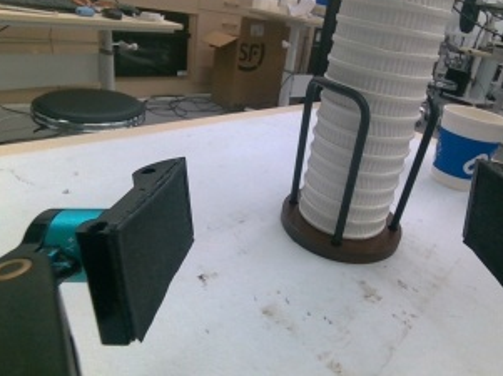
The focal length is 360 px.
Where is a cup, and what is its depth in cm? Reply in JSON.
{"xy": [473, 129], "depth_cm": 41.5}
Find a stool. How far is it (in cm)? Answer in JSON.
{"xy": [76, 111], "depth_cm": 104.7}
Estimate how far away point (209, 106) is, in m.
2.679
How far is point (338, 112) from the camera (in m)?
0.258
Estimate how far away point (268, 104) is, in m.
2.809
